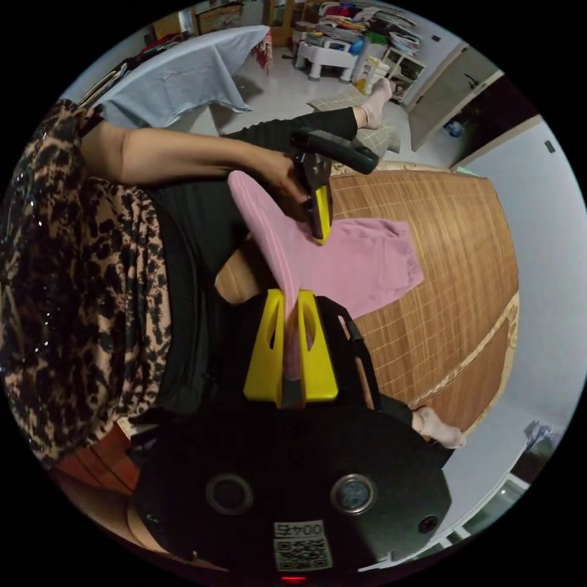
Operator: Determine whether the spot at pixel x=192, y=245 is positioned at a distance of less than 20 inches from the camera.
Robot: Yes.
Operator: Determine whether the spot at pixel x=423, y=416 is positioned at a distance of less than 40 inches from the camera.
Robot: Yes.
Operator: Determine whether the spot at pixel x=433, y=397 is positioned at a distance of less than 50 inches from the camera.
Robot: Yes.
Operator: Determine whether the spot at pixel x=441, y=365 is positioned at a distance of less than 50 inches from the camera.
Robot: Yes.
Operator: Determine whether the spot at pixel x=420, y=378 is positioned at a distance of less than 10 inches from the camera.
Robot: No.
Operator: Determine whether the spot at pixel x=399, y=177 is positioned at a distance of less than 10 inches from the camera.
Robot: No.
